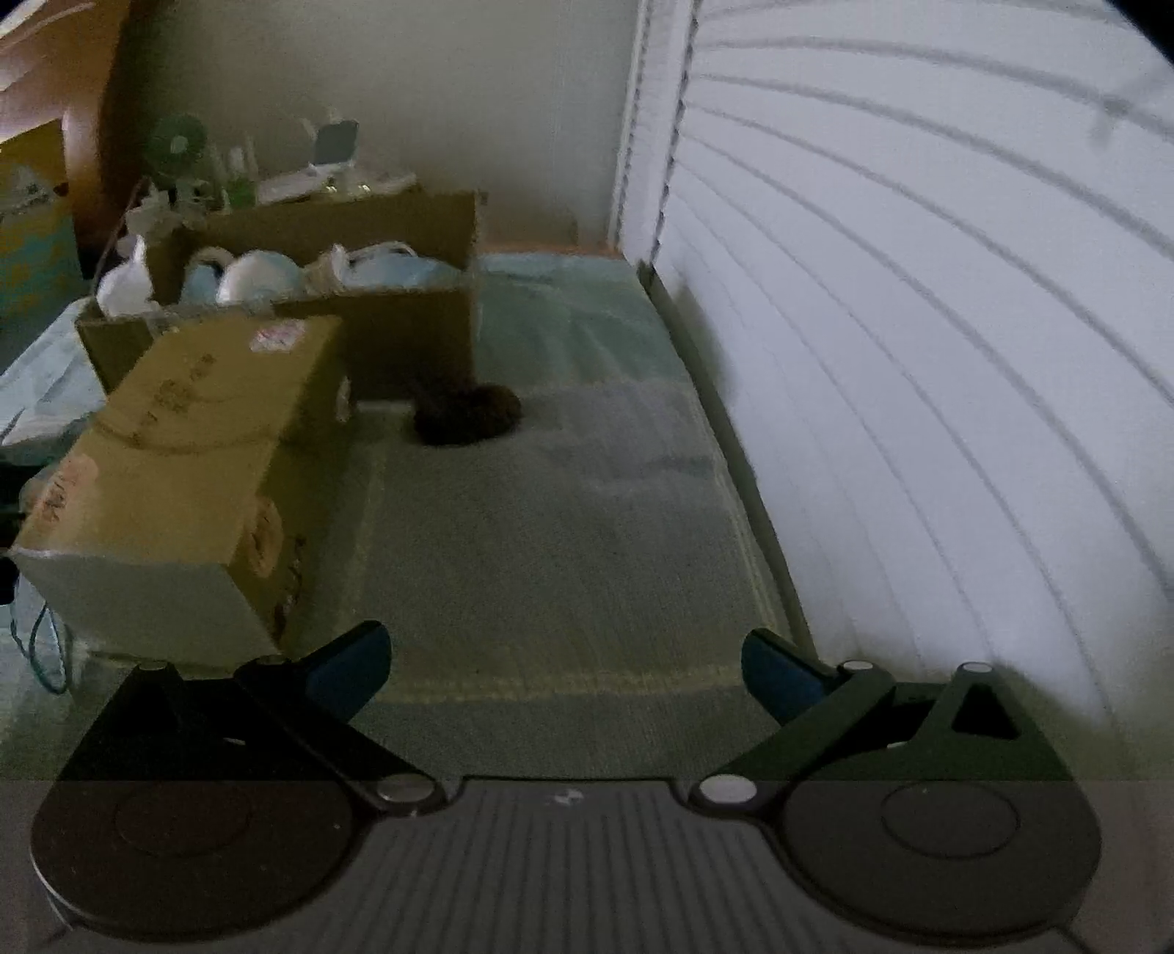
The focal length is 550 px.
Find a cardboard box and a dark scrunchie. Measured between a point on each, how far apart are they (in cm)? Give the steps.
Cardboard box: at (395, 323), depth ≈ 22.1 cm
Dark scrunchie: at (467, 415), depth ≈ 22.5 cm
Gap across the image ≈ 5.2 cm
Depth gap = 22.5 − 22.1 = 0.4 cm
Straight-line distance = √(gap across the image² + depth gap²) = √(5.2² + 0.4²) = 5.2 cm
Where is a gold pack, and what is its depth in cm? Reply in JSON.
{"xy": [175, 470], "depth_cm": 13.0}
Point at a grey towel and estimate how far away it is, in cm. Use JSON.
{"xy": [557, 529], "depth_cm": 19.8}
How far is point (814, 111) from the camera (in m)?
0.167
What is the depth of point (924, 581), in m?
0.131
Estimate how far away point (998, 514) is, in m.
0.103
